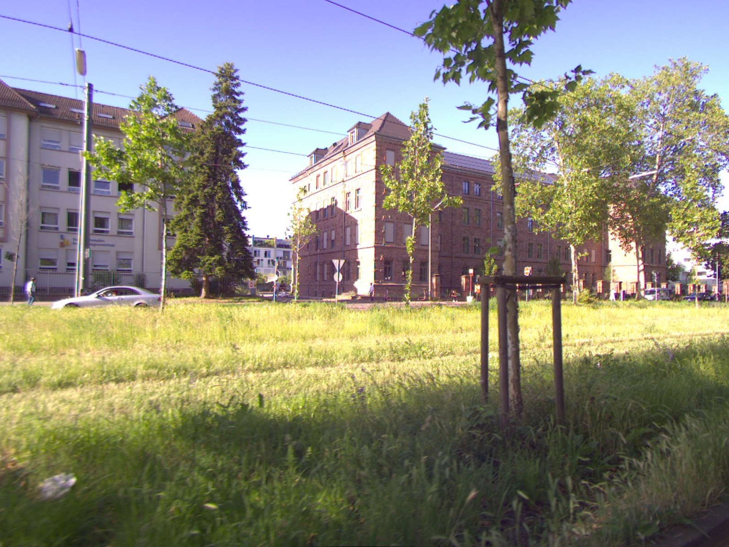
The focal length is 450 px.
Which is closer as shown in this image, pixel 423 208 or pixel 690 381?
pixel 690 381

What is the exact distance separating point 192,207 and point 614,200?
4202cm

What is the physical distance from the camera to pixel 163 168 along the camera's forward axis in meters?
15.2

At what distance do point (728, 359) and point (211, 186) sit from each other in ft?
104

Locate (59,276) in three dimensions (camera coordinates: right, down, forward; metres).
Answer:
(-25.22, 0.26, 36.94)

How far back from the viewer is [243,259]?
35.4m

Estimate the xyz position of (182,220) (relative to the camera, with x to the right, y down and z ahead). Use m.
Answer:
(-13.43, -3.74, 32.95)

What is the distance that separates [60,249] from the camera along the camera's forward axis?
3704 centimetres

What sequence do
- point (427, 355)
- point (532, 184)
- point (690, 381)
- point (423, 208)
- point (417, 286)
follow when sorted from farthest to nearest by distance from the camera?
point (417, 286), point (532, 184), point (423, 208), point (427, 355), point (690, 381)

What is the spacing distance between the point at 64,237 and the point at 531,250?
190 feet

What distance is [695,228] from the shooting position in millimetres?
27616

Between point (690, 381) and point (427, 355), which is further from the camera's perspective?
point (427, 355)

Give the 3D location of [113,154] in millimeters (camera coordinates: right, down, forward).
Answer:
(-8189, -3735, 14615)

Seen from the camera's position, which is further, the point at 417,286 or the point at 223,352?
the point at 417,286

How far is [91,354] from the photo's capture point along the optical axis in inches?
279

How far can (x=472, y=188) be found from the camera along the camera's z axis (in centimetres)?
6063

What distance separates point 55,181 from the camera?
42081 mm

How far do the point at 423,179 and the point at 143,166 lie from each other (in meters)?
10.4

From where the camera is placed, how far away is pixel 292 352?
25.9 ft

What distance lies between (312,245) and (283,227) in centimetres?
3043

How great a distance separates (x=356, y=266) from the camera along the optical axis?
49.7 m

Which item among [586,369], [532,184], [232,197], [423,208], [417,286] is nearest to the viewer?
[586,369]

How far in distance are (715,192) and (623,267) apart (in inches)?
1146
